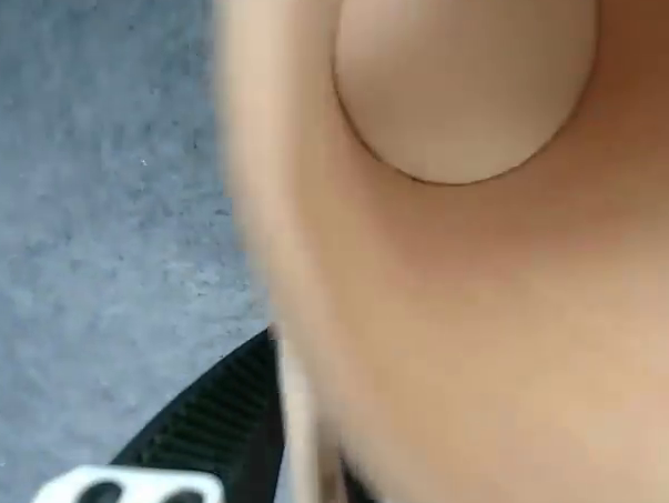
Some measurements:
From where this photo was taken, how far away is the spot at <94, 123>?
20.3 cm.
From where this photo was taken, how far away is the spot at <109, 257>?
22.1 cm.
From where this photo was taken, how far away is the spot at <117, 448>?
25.2 cm.
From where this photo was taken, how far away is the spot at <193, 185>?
21.0 cm.
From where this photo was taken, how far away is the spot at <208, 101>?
20.0 cm.
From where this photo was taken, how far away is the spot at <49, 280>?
22.5 cm.
